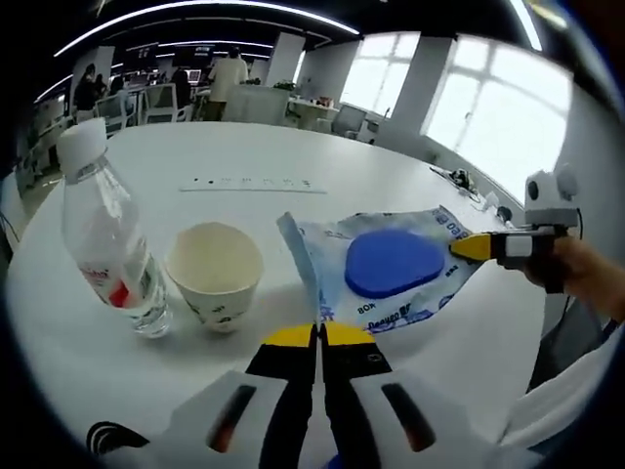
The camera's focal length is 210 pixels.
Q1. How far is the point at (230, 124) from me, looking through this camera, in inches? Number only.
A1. 27.6

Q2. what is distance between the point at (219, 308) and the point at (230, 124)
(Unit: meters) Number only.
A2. 0.812

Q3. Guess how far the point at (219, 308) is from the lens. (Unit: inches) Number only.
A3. 4.7

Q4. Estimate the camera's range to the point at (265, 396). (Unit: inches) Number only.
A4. 1.9

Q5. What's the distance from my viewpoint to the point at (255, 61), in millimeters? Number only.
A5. 3930

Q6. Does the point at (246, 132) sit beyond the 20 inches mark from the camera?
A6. yes

